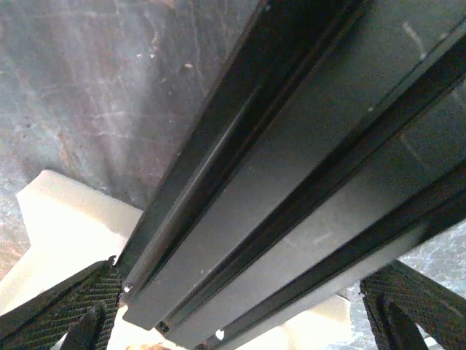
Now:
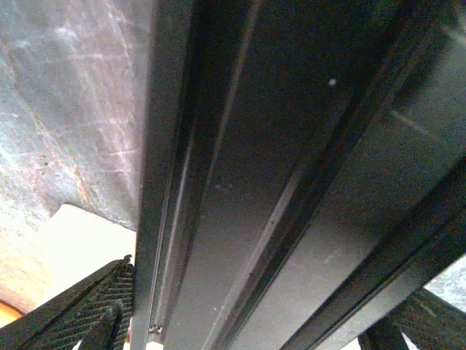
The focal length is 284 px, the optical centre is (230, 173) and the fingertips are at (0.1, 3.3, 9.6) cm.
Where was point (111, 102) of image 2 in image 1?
[100, 61]
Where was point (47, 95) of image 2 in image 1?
[35, 52]
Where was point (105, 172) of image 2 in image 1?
[89, 135]
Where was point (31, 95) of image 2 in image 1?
[17, 51]
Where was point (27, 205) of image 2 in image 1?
[4, 171]
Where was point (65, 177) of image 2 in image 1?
[47, 140]
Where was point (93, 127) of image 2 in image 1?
[80, 87]
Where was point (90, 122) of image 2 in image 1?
[77, 81]
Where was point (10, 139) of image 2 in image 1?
out of view
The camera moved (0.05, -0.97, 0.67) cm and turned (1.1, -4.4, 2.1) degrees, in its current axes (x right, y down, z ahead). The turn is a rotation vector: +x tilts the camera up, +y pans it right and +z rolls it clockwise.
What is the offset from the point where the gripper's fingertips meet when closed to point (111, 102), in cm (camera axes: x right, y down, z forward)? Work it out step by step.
Same point in image 1: (100, 61)
Lens distortion: small
Without the rotation = (100, 61) rotated by (-1.1, 4.4, -2.1) degrees = (123, 75)
Parallax in y = 75 - 102 = -27 px
Pixels from centre = 75 - 173 = -98 px
Depth = (focal length × move down - pixels from centre × move ahead) / parallax = (284 × (-0.97) - (-98) × 0.67) / (-27) = (-275.48 - (-65.66)) / (-27) = -209.82 / (-27) = 7.8 cm
Right of the camera = (x - centre x) × depth / focal length = (111 - 230) × 7.8 / 284 = -3.3 cm
Down from the camera = (y - centre y) × depth / focal length = (102 - 173) × 7.8 / 284 = -1.9 cm
Offset = (right, down, depth) - fingertips = (-3.3, -1.9, 7.8) - (0.1, 3.3, 9.6) = (-3.4, -5.2, -1.8) cm
Between the fingers? no
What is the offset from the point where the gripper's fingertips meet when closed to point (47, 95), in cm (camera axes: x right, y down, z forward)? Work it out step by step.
Same point in image 1: (35, 52)
Lens distortion: small
Without the rotation = (35, 52) rotated by (-1.1, 4.4, -2.1) degrees = (63, 70)
Parallax in y = 70 - 95 = -25 px
Pixels from centre = 70 - 173 = -103 px
Depth = (focal length × move down - pixels from centre × move ahead) / parallax = (284 × (-0.97) - (-103) × 0.67) / (-25) = (-275.48 - (-69.01)) / (-25) = -206.47 / (-25) = 8.3 cm
Right of the camera = (x - centre x) × depth / focal length = (47 - 230) × 8.3 / 284 = -5.3 cm
Down from the camera = (y - centre y) × depth / focal length = (95 - 173) × 8.3 / 284 = -2.3 cm
Offset = (right, down, depth) - fingertips = (-5.3, -2.3, 8.3) - (0.1, 3.3, 9.6) = (-5.4, -5.6, -1.3) cm
Between the fingers? no
